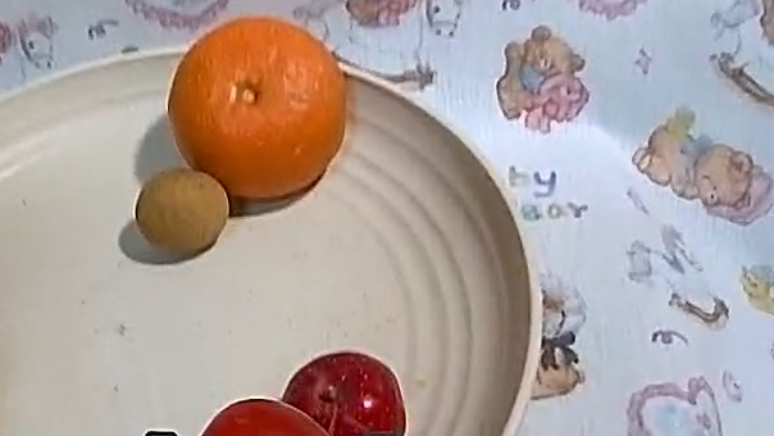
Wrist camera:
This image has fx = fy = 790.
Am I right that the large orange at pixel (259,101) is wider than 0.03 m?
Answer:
yes
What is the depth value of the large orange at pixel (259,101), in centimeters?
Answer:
20.3 cm
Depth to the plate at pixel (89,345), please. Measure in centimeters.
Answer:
19.5 cm
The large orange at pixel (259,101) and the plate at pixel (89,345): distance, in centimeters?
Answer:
7.6 cm
